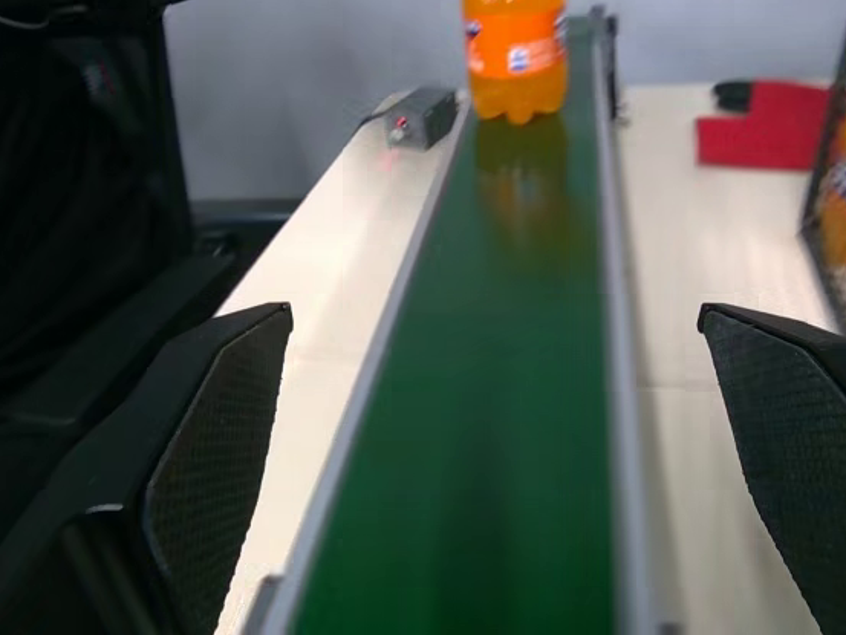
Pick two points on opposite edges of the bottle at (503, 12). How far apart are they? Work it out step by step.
True span ≈ 6.0 cm
Edges: (464, 14), (562, 10)
Apparent span = √((562 - 464)² + (14 - 10)²) = 98 px
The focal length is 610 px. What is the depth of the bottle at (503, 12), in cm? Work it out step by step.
Distance = focal length × true span / apparent span = 610 × 6.0 / 98 = 37.3 cm
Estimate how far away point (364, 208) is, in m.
0.482
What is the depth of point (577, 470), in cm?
16.9
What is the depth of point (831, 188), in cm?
32.4
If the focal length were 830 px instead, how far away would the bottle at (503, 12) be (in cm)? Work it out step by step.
Distance = focal length × true span / apparent span = 830 × 6.0 / 98 = 50.8 cm
